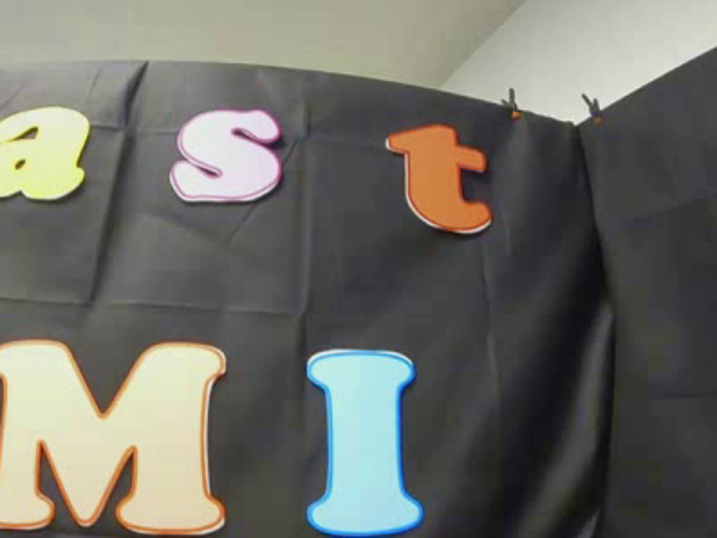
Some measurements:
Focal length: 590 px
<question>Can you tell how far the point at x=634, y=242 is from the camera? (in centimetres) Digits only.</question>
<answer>95.4</answer>
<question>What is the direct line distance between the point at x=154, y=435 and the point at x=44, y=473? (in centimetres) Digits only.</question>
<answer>16.3</answer>
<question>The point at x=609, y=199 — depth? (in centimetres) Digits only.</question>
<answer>104.5</answer>
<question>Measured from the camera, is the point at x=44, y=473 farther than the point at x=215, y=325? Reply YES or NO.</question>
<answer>NO.</answer>
